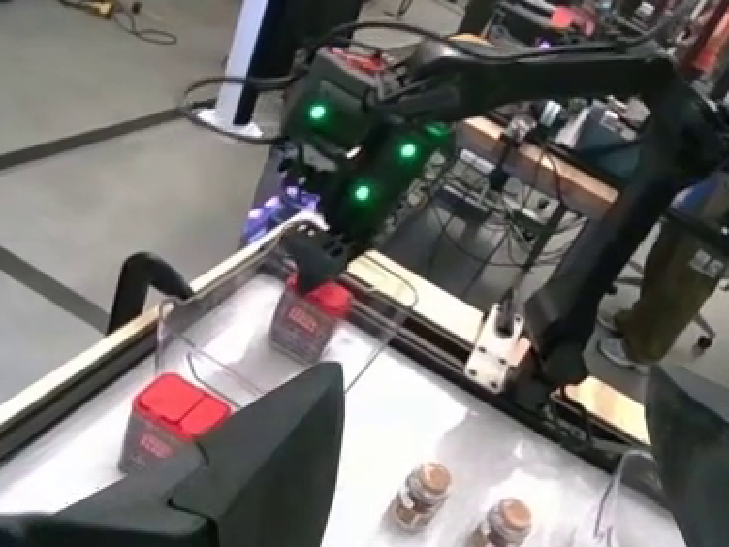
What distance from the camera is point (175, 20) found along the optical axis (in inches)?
154.79

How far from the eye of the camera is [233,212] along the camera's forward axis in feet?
8.18

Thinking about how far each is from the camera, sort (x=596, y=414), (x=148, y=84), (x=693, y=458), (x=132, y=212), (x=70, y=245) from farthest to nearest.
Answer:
(x=148, y=84) > (x=132, y=212) > (x=70, y=245) > (x=596, y=414) > (x=693, y=458)

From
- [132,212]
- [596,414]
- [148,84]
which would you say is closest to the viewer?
[596,414]

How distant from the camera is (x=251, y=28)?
2.86 meters

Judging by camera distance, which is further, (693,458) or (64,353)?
(64,353)

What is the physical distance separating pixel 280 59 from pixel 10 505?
290.7cm

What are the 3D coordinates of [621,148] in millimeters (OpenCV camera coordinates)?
(710, -346, 1662)

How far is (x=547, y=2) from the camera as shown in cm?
328.8

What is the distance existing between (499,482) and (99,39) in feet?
10.90

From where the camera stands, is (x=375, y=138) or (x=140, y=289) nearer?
(x=375, y=138)

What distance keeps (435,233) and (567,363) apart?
188.6 cm

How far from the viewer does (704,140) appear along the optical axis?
54.1cm

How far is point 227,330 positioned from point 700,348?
9.281 feet

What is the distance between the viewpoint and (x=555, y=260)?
9.374ft

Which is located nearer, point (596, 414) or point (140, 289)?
point (140, 289)

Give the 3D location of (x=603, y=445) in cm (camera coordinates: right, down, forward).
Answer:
(29.0, 20.8, 72.6)

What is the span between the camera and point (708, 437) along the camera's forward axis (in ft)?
0.26

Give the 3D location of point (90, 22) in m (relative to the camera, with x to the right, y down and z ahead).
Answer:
(-1.399, -1.296, 3.450)

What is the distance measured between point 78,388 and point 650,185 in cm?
55.9

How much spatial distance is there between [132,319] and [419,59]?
1.413ft

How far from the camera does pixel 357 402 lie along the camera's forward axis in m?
0.68

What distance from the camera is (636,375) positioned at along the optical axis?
2.52 m
